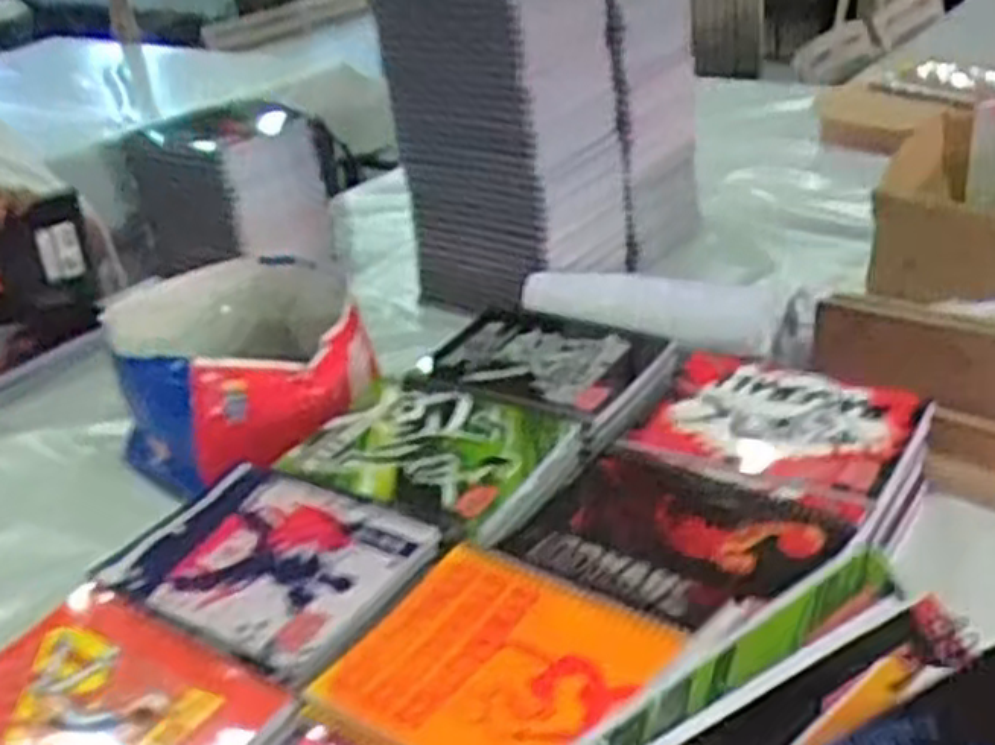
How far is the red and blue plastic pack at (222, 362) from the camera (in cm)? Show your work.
Edge pixels: (126, 450), (379, 365)
Real size ~ 23.7 cm
Size in pixels = sqrt((379 - 126)**2 + (450 - 365)**2) = 267 px
Focal length ~ 1060 px
Depth = focal length * real size / size in pixels = 1060 * 23.7 / 267 = 94.1 cm
